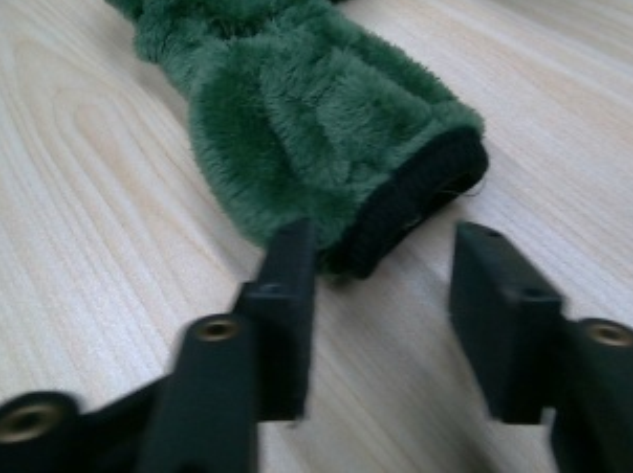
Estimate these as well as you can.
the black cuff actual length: 4.2 centimeters.
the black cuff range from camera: 9.5 centimeters.
